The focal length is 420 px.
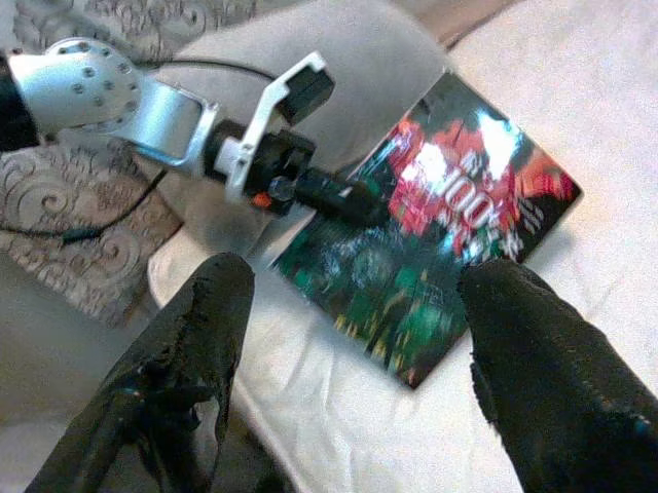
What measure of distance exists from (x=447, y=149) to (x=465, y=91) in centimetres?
4.6

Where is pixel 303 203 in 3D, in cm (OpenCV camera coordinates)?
(-1.7, -2.8, 30.2)

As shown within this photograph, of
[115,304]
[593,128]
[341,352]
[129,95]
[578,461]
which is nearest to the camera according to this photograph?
[578,461]

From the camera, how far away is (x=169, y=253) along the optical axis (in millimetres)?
506

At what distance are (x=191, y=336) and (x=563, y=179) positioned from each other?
0.311m

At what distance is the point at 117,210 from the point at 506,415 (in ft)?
1.670

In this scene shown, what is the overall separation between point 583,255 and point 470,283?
28.0cm

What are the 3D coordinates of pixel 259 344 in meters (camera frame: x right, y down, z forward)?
(-0.061, 0.092, 0.376)

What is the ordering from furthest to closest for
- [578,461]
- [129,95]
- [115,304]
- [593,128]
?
[115,304] > [593,128] > [129,95] > [578,461]

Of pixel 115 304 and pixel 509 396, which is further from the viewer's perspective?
pixel 115 304

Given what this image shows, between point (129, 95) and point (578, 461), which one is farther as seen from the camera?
point (129, 95)

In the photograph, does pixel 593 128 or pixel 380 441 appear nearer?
pixel 380 441

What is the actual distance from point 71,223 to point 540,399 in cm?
51.5

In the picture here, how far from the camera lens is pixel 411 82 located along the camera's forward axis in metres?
0.477

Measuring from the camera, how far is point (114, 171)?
0.501 metres

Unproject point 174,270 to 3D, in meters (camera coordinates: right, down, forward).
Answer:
(-0.177, 0.033, 0.482)

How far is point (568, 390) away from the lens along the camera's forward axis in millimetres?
62

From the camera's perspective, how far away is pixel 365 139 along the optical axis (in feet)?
1.554

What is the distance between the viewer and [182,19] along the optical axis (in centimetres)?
51.1

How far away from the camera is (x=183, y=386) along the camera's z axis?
6.0cm

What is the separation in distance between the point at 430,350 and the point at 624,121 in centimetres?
33.7

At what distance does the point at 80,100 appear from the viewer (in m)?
0.257

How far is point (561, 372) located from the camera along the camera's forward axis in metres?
0.063
